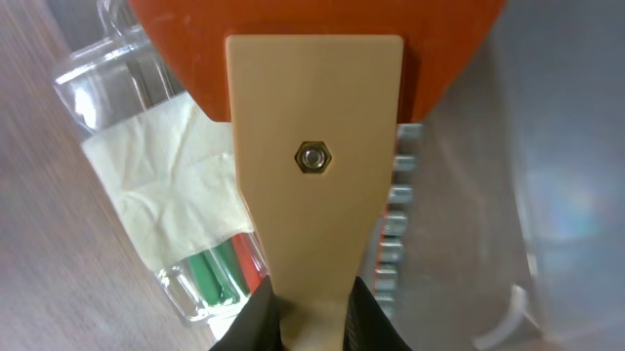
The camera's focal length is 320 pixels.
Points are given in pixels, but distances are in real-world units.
Prompt: how far apart the point at (527, 274) and the point at (443, 133)
Response: Close to 3.3 in.

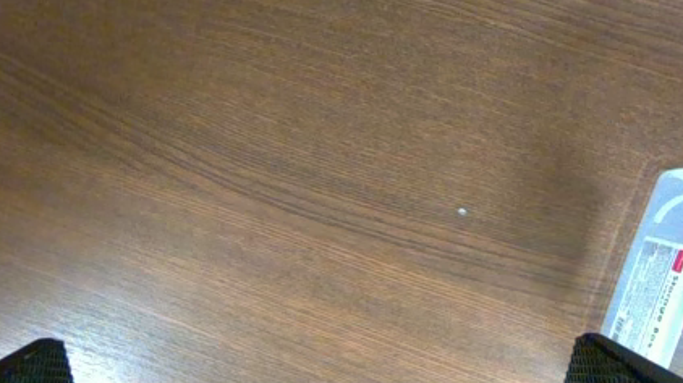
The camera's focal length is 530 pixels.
Prompt: how far apart the point at (135, 254) and the point at (552, 138)
Response: Close to 12.4 in.

